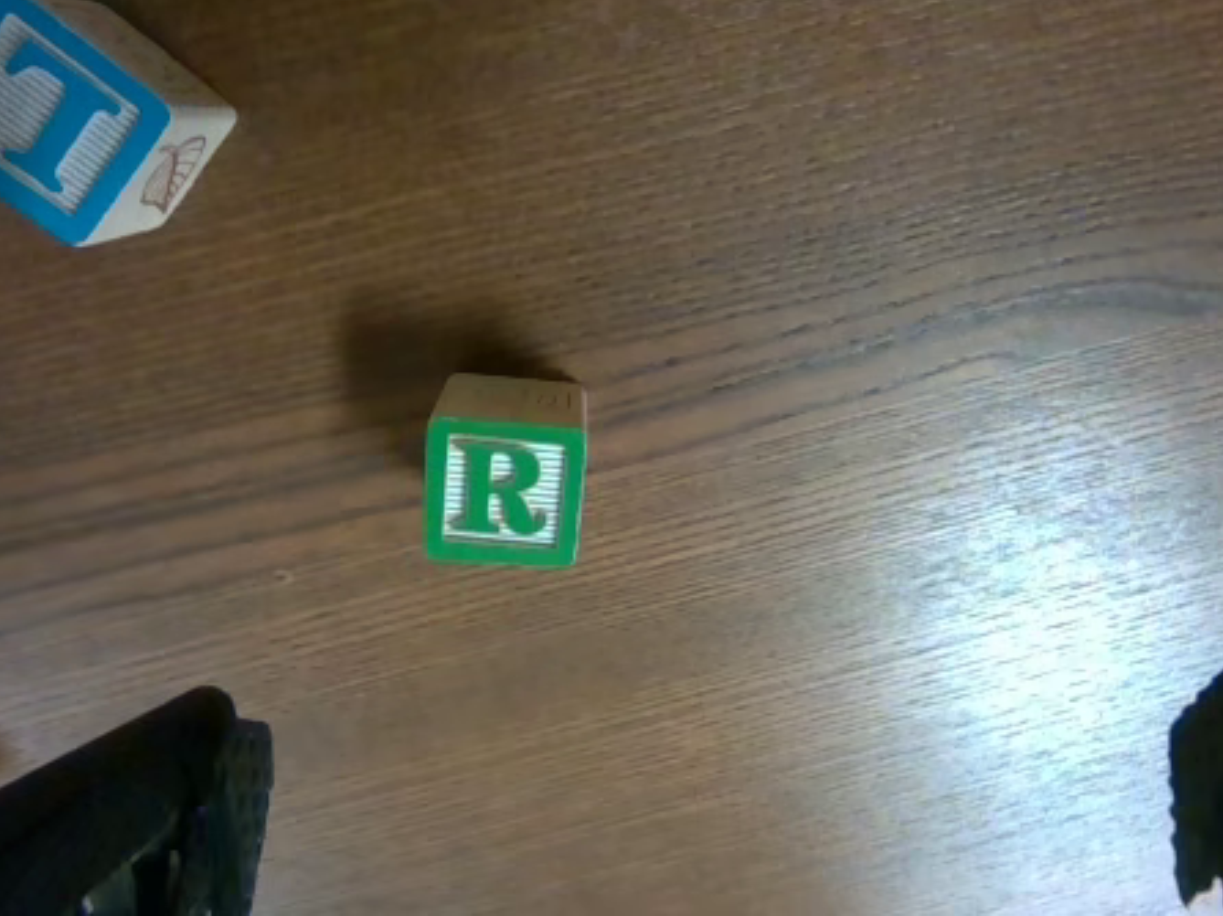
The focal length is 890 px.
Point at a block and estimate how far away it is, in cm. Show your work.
Location: (67, 111)
Edges: (11, 204), (134, 29)
Apparent size = √((134 - 11)² + (204 - 29)²) = 214 px
Actual size ≈ 3.8 cm
Depth = focal length · actual size / apparent size = 890 · 3.8 / 214 = 15.8 cm
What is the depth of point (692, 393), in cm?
20.4
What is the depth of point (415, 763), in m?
0.23
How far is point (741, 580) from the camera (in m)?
0.22
